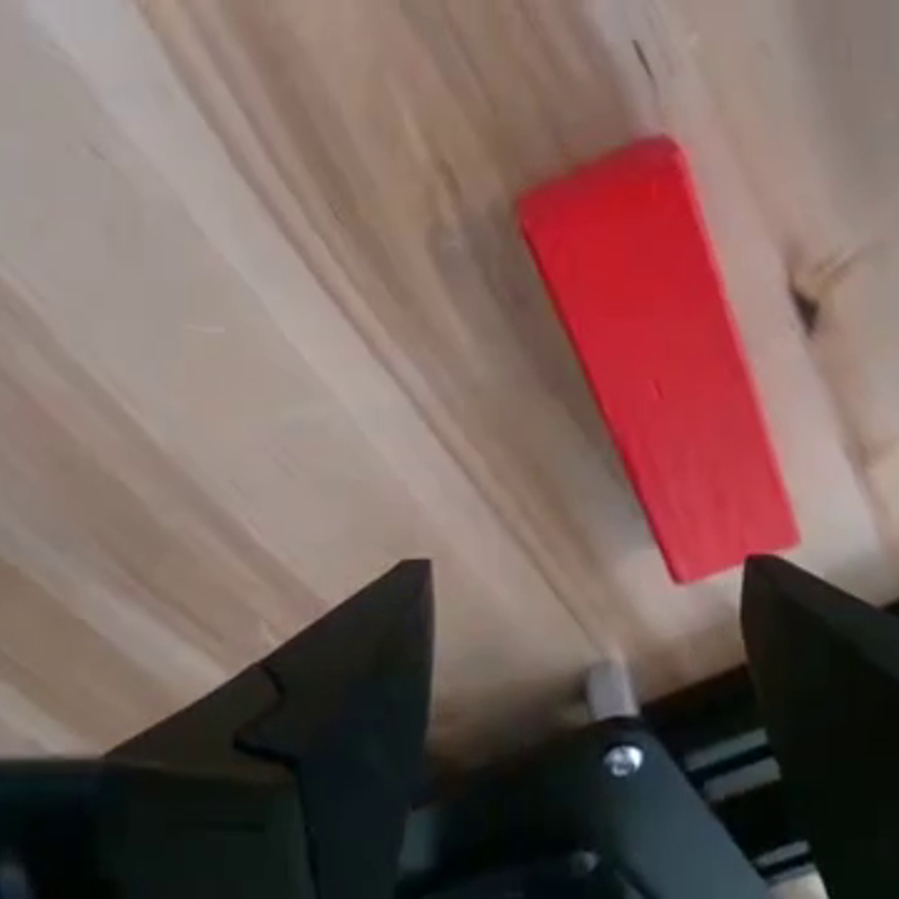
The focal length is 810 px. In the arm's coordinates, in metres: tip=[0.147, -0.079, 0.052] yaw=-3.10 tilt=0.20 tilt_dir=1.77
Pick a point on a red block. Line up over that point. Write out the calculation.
Red block: pixel (658, 355)
Where the gripper would land: (561, 365)
Error right in the image: about 0.017 m
Error up in the image: about 0.009 m
Image right, in the arm's axes = (cos(yaw), sin(yaw)) = (cos(-3.10), sin(-3.10)) = (-0.999, -0.042)
Image up, in the arm's axes = (-sin(yaw), cos(yaw)) = (0.042, -0.999)
Move = error right * image right + error up * image up = 0.017 * (-0.999, -0.042) + 0.009 * (0.042, -0.999) = (-0.017, -0.010) m
Target = tip + move = (0.147, -0.079) + (-0.017, -0.010) = (0.130, -0.089) m
Length of the move = sqrt((-0.017)^2 + (-0.010)^2) = 0.01972 m
Already lined up (within 0.02 m)? 0.01972 < 0.02, so yes
